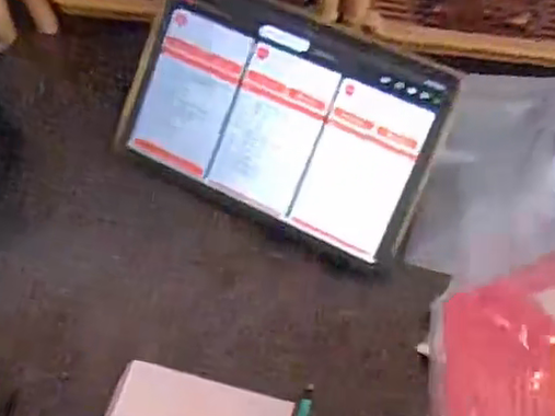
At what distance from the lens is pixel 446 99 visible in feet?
1.745

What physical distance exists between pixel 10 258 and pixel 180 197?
0.468ft

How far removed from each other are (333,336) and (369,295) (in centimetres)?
4.2

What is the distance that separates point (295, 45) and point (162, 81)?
11.6 cm

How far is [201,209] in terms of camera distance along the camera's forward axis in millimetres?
615

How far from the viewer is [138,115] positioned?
61.9 cm

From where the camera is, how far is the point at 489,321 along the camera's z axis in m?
0.339

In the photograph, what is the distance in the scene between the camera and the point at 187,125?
0.604 metres

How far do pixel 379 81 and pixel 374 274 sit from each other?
0.481 feet

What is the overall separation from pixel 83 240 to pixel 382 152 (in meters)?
0.254

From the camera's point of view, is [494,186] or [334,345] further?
[494,186]

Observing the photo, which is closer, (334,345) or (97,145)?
(334,345)

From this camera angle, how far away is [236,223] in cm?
60.7

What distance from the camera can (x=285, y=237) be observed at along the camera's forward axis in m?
0.593

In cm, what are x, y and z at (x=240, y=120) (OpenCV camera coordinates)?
(-3.0, -7.0, 59.1)

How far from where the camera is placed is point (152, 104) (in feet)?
2.010

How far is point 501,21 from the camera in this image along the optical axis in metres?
0.693

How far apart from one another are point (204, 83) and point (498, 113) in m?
0.254

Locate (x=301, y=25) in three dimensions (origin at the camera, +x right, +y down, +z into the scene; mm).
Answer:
(19, -141, 565)

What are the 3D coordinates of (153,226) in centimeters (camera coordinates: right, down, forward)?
(-10.3, 1.5, 61.5)
